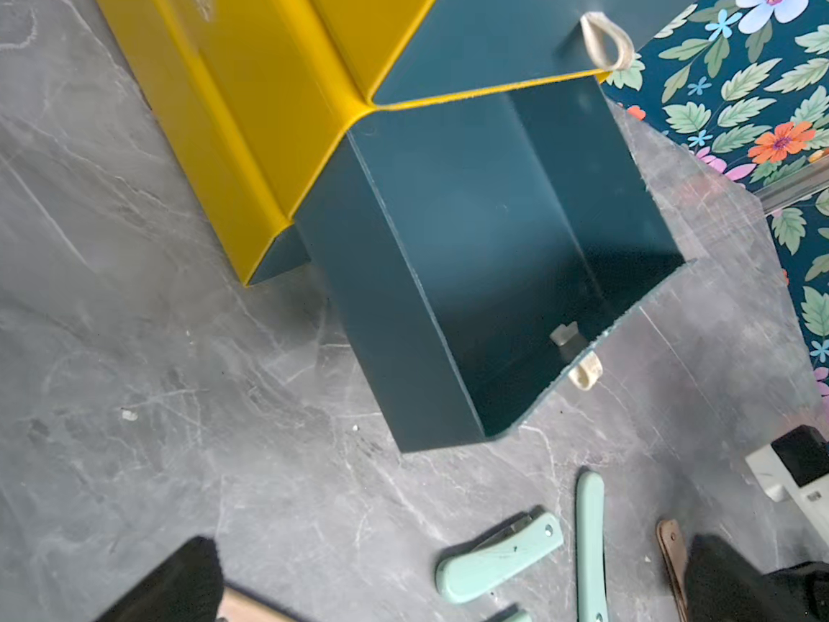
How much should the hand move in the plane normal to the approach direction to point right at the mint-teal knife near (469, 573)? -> 3 mm right, 170 mm down.
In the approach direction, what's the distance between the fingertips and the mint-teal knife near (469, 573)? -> 113 mm.
